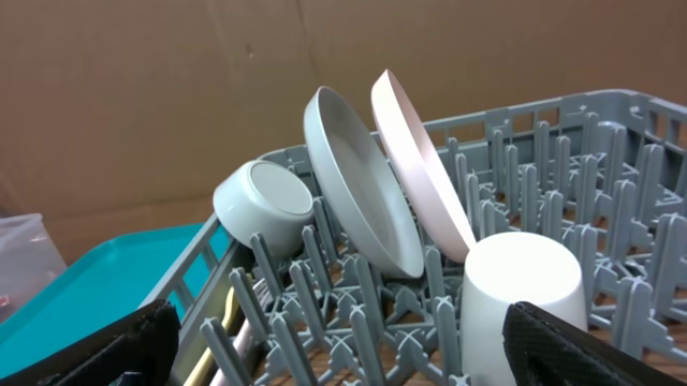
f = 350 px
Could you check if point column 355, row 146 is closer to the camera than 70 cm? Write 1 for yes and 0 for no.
1
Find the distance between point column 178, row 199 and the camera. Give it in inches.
28.7 in.
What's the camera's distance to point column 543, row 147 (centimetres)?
43.2 cm.
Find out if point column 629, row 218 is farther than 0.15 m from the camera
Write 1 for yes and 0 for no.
1
